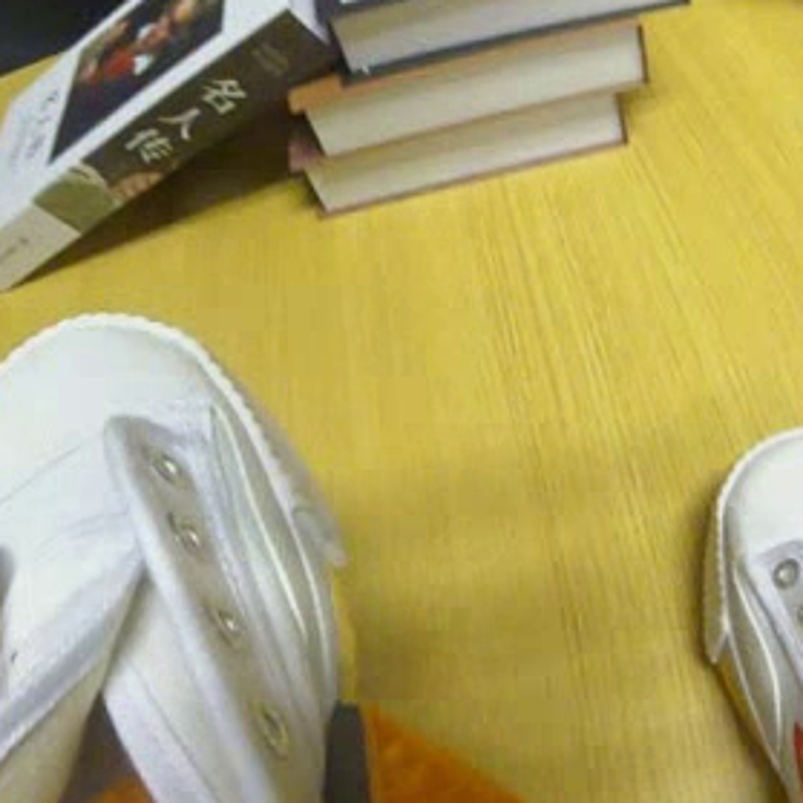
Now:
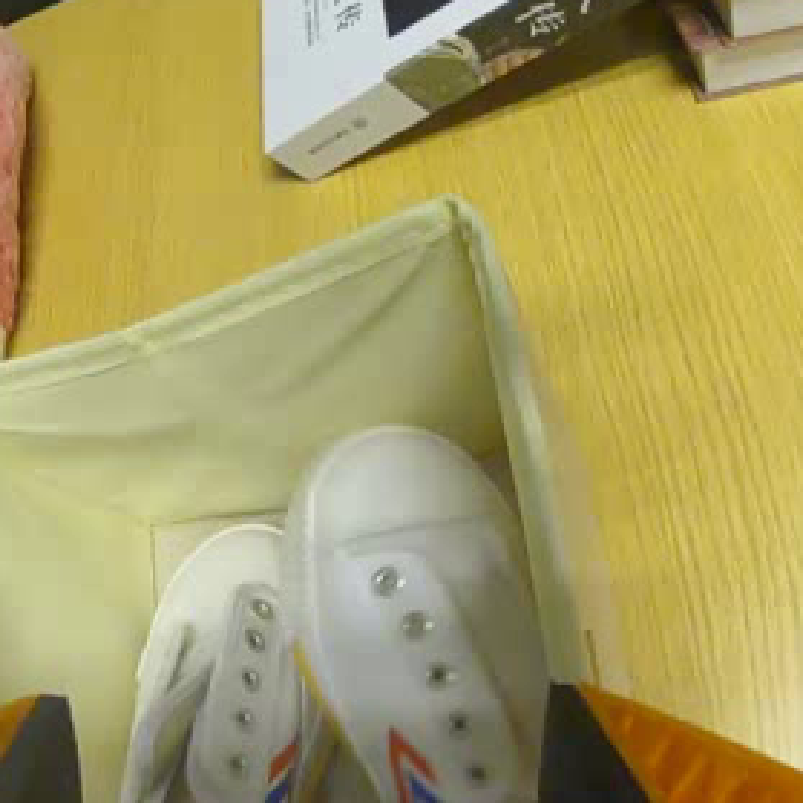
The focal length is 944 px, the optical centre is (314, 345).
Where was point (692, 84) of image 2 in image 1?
[313, 203]
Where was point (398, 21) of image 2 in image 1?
[57, 150]
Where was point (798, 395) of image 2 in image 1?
[327, 489]
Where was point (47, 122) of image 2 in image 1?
out of view
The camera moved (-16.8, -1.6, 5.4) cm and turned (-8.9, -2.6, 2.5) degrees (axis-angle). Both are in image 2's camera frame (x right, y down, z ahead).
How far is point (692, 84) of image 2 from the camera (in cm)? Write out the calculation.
In image 1: (313, 203)
Lens distortion: too large to triangulate
Estimated depth ≈ 42.6 cm
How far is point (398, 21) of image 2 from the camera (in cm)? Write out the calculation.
In image 1: (57, 150)
Lens distortion: too large to triangulate
Estimated depth ≈ 42.4 cm
